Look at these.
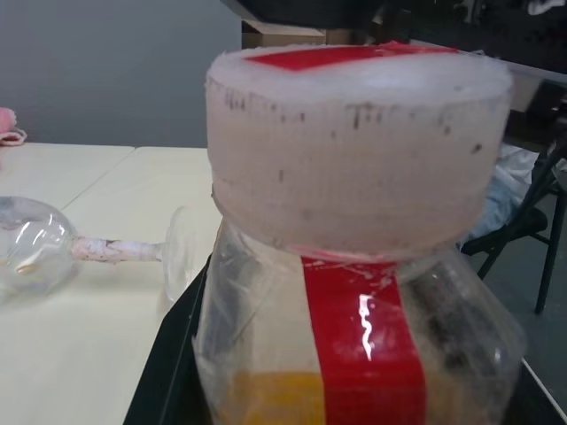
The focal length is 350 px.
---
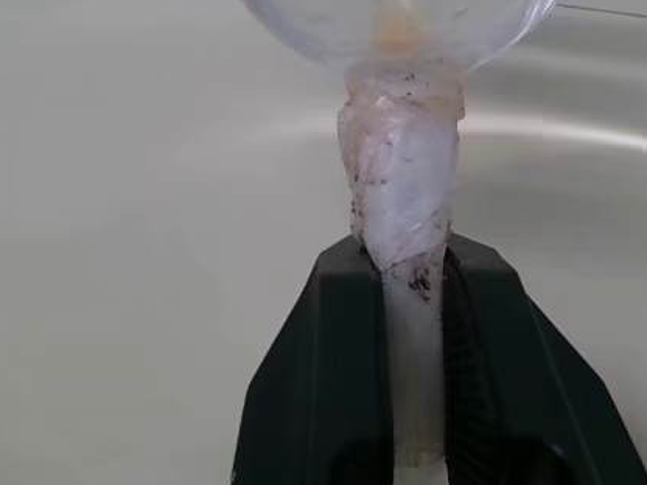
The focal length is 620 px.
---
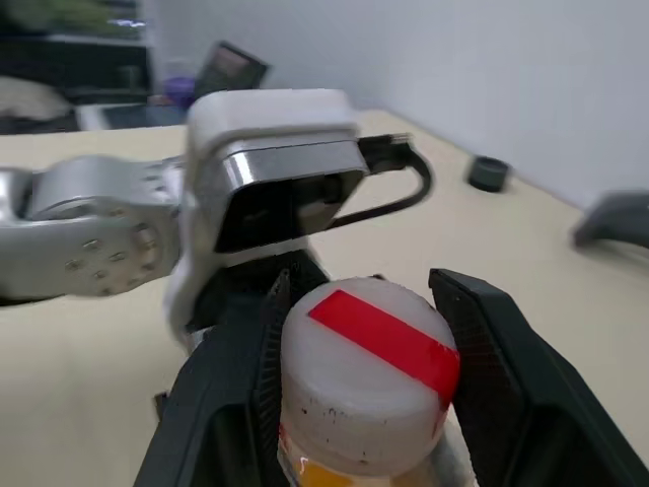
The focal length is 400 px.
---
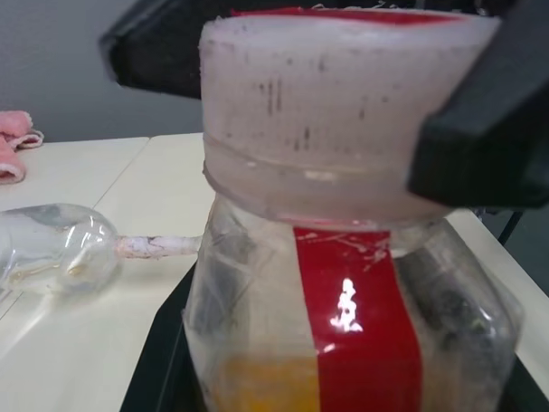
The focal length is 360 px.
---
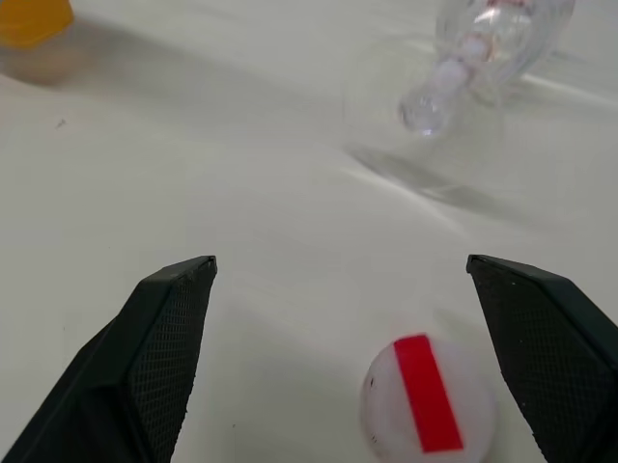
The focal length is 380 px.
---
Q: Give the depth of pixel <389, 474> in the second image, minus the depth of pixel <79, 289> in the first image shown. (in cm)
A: -19.7 centimeters
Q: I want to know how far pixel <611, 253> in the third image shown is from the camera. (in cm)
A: around 50.2 centimeters
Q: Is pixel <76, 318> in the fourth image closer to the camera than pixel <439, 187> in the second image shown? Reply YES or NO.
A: NO
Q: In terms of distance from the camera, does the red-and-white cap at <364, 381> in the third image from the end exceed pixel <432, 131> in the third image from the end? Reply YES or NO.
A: NO
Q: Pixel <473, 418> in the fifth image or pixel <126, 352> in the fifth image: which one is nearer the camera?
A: pixel <126, 352> in the fifth image
